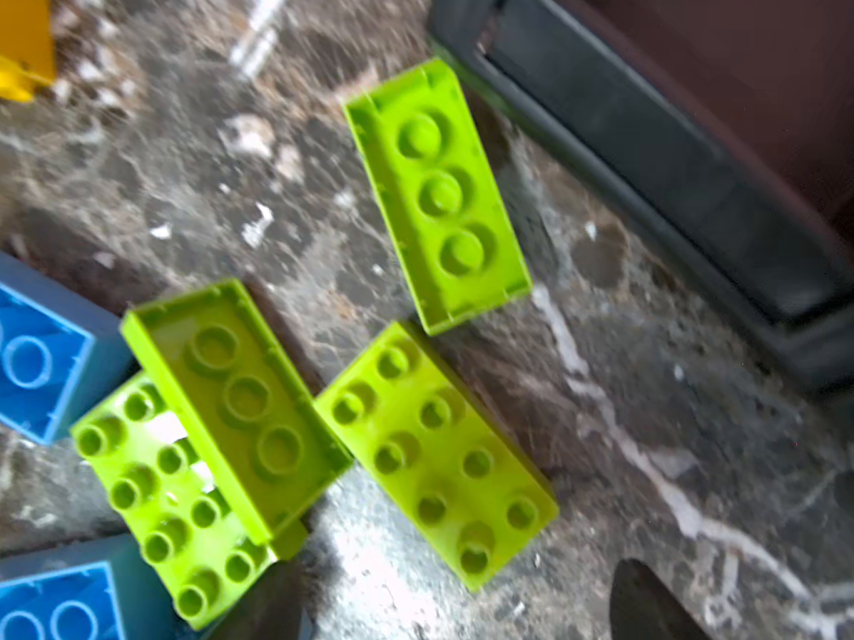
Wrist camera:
**Question:** From the camera's view, does the lime green brick located at x=202, y=343 add to the count of things on the gripper's right side?
**Answer:** no

**Question:** As the wrist camera sees it, which direction, left or right, takes the gripper away from contact with the lime green brick located at x=202, y=343?
**Answer:** right

